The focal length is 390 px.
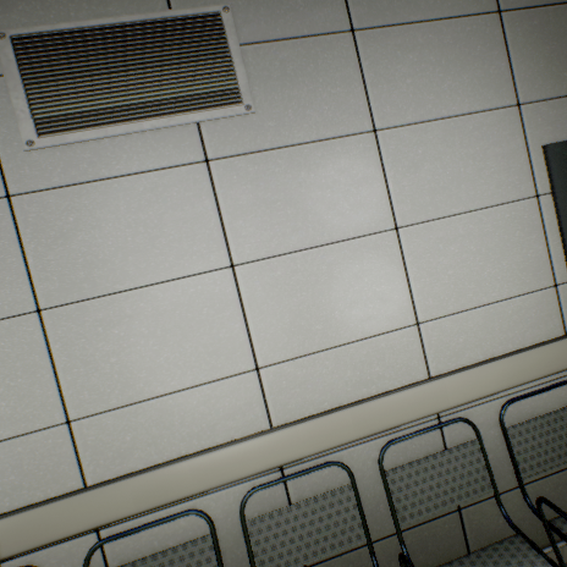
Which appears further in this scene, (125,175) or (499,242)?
(499,242)

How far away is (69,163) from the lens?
1.71m

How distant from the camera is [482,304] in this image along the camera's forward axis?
76.7 inches

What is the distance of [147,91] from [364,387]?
1677 millimetres

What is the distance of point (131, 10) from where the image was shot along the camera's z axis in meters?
1.71

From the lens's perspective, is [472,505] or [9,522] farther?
[472,505]

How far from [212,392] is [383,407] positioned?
2.64 ft

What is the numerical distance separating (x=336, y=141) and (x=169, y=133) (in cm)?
76

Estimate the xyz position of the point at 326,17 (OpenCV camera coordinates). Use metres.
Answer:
(0.21, -1.27, 1.80)

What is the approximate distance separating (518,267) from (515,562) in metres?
1.33

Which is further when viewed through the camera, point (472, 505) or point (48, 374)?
point (472, 505)

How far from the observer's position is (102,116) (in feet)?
5.58

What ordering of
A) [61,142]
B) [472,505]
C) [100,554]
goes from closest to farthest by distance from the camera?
[61,142] < [100,554] < [472,505]

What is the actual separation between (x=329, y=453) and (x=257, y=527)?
44 centimetres

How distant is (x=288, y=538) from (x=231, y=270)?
1.22 meters

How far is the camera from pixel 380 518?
1939 millimetres

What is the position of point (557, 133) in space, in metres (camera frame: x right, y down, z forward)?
(1.47, -0.80, 1.95)

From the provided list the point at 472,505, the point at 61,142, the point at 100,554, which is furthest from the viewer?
the point at 472,505

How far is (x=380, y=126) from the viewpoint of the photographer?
1848 mm

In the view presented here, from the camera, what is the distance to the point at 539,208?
1.96 meters

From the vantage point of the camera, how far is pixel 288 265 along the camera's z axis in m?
1.83

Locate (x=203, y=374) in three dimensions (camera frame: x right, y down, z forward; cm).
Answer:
(-35, 41, 182)

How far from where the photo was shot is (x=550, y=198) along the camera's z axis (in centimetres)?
196
